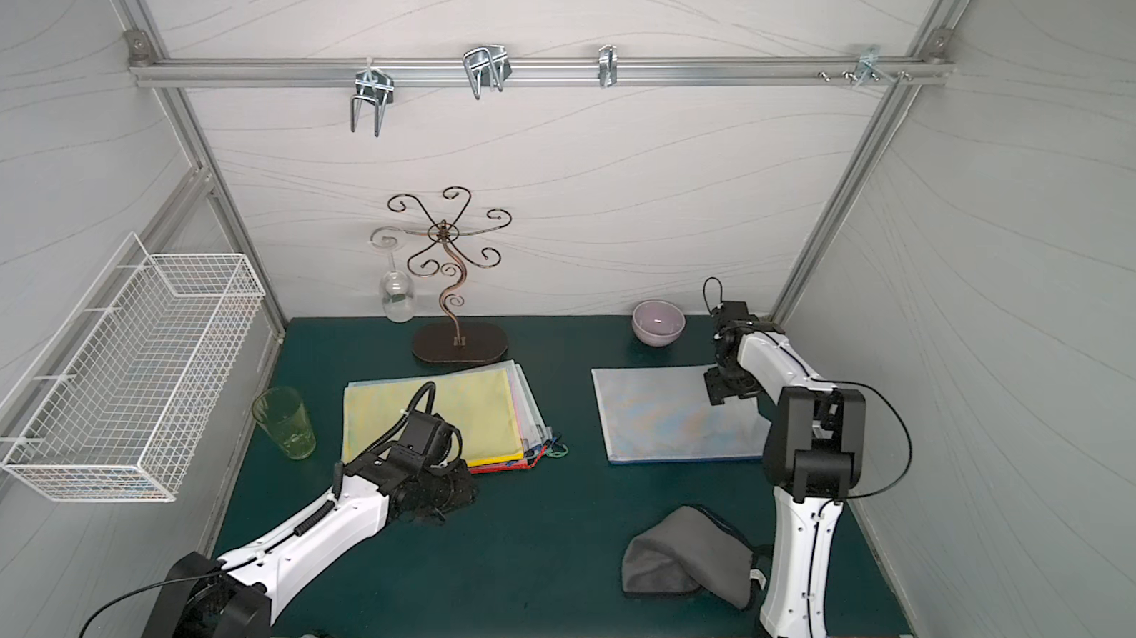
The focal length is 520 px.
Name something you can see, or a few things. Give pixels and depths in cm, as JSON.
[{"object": "hanging wine glass", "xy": [397, 287], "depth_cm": 97.0}, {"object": "bronze scroll stand", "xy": [438, 345], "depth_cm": 117.3}, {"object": "green drinking glass", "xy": [280, 414], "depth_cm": 96.1}, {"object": "purple bowl", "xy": [656, 323], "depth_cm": 120.3}]
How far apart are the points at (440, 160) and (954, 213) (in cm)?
83.3
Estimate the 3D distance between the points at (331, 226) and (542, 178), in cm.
43.0
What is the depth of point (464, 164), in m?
0.97
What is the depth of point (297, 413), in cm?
91.6
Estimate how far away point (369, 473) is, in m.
0.61
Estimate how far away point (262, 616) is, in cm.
41.8
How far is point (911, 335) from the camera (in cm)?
86.2
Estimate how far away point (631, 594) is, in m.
0.84
